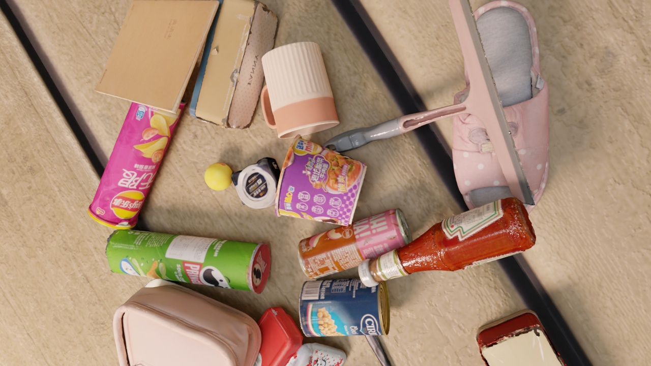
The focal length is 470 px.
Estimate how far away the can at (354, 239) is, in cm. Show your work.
Opposite edges: (299, 262), (407, 226)
Actual span across the line of sight ≈ 15.2 cm
Span in pixels = √((407 − 299)² + (262 − 226)²) = 114 px
Depth = focal length × actual span / span in pixels = 470 × 15.2 / 114 = 62.7 cm
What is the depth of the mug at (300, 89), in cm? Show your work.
Opposite edges: (283, 45), (306, 135)
Actual span across the line of sight ≈ 12.3 cm
Span in pixels = √((306 − 283)² + (135 − 45)²) = 93 px
Depth = focal length × actual span / span in pixels = 470 × 12.3 / 93 = 62.2 cm
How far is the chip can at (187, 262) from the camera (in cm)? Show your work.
Opposite edges: (105, 250), (271, 268)
Actual span across the line of sight ≈ 24.3 cm
Span in pixels = √((271 − 105)² + (268 − 250)²) = 167 px
Depth = focal length × actual span / span in pixels = 470 × 24.3 / 167 = 68.4 cm
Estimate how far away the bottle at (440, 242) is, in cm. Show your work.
Opposite edges: (358, 276), (530, 219)
Actual span across the line of sight ≈ 21.0 cm
Span in pixels = √((530 − 358)² + (276 − 219)²) = 181 px
Depth = focal length × actual span / span in pixels = 470 × 21.0 / 181 = 54.5 cm
